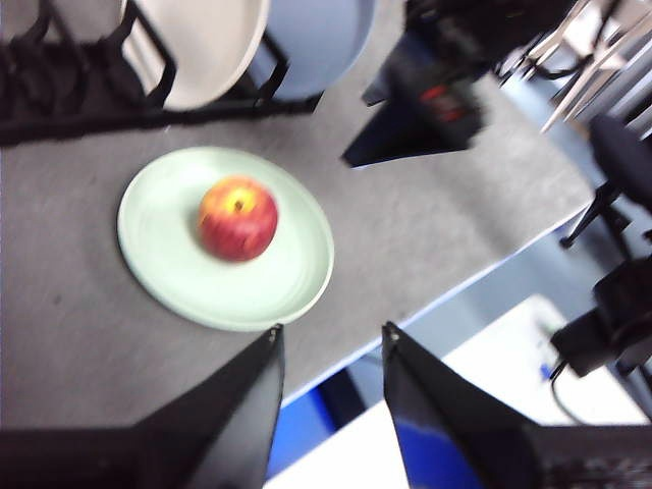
Suppose a gap were cut just big enough for the apple to drop through. Could the green plate near x=266, y=290 be dropped through it?
no

If the apple were tagged 'large' and the green plate near x=266, y=290 tagged 'small', would the tags be wrong?
yes

